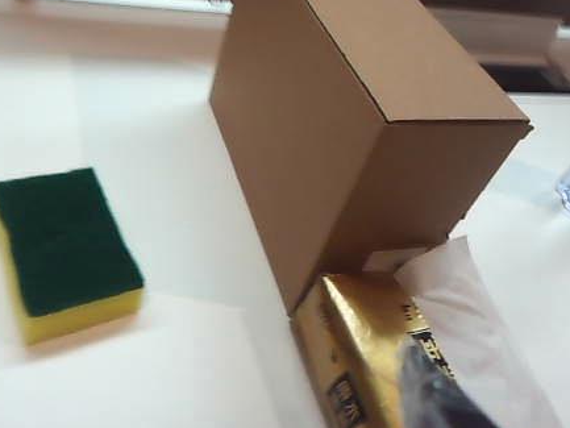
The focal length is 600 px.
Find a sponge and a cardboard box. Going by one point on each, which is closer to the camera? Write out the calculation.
Sponge: at (75, 278), depth ≈ 34.9 cm
Cardboard box: at (365, 129), depth ≈ 31.0 cm
Comparison: 31.0 < 34.9
Closer to the camera: cardboard box
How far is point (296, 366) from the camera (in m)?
0.37
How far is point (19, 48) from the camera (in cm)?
55.1
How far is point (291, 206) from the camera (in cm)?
39.3
